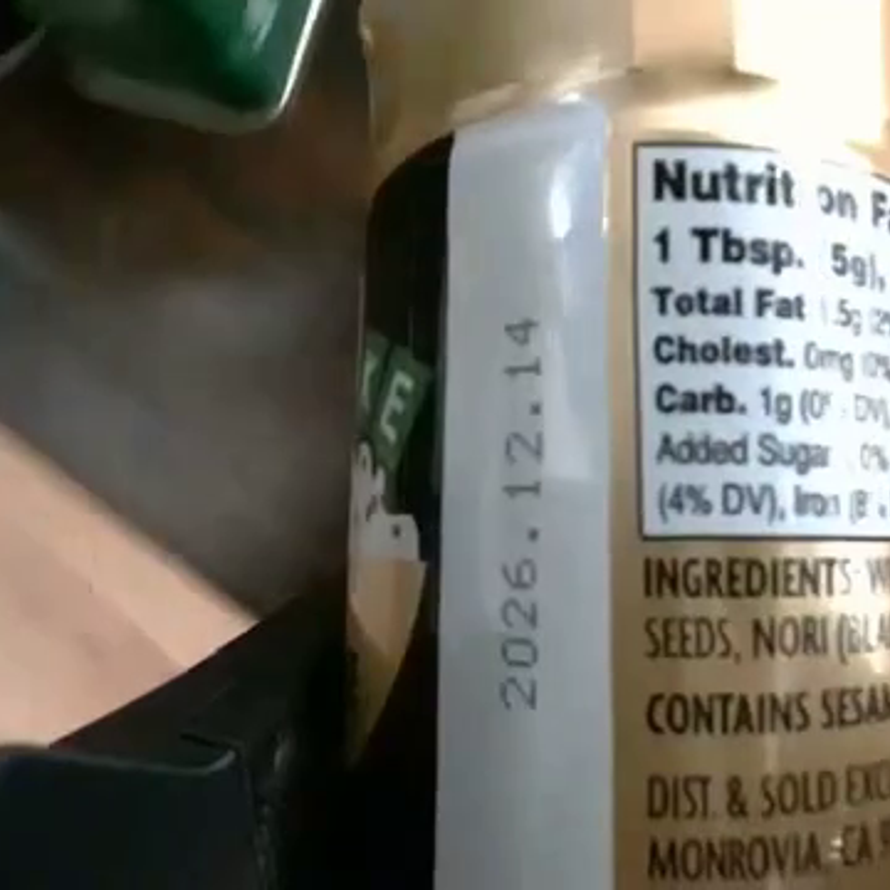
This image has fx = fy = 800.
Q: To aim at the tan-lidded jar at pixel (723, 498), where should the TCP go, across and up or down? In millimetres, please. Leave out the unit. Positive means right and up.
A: [+4, +30]
